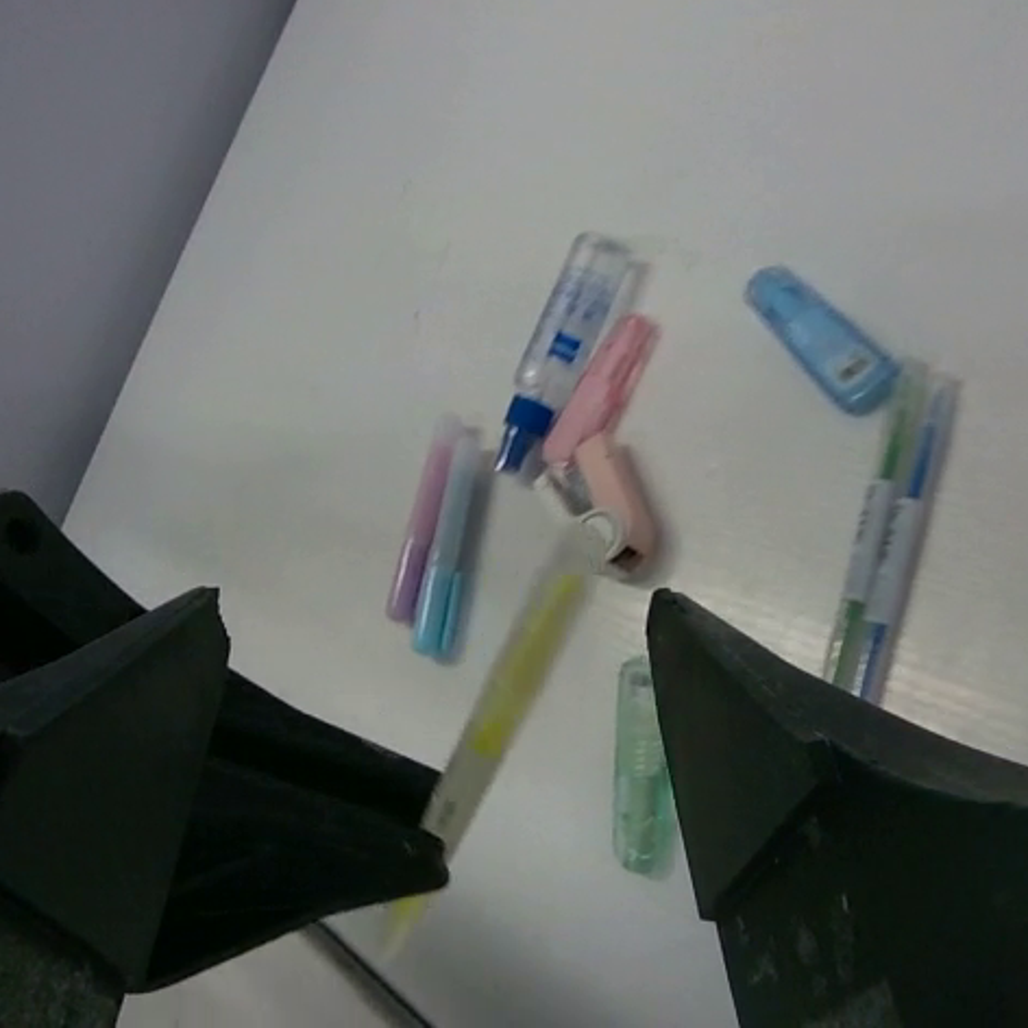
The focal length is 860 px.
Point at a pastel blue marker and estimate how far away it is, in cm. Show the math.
Pixel: (833, 351)
Opposite edges: (797, 360), (842, 315)
Size in pixels = √((842 - 797)² + (360 - 315)²) = 64 px
Actual size ≈ 2.5 cm
Depth = focal length × actual size / size in pixels = 860 × 2.5 / 64 = 33.6 cm
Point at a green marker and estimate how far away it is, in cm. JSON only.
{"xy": [900, 419], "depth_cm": 33.3}
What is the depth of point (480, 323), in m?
0.508
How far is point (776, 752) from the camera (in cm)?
8.7
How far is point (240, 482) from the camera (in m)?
0.616
